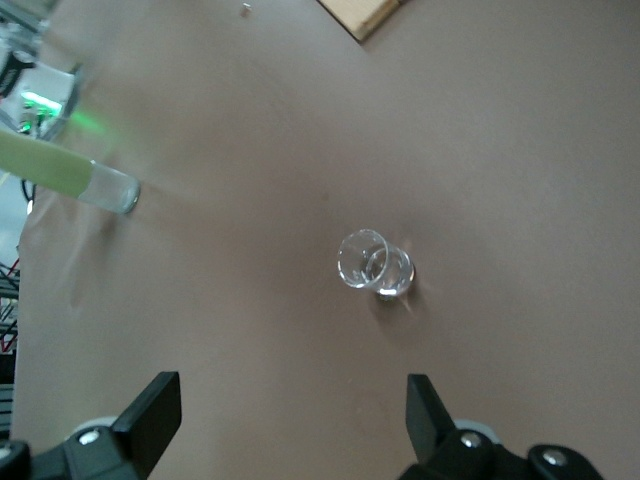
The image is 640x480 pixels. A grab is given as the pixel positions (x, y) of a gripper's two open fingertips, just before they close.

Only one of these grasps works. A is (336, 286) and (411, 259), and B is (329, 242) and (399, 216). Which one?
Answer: A

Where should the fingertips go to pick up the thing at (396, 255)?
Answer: [[368, 261], [372, 305]]

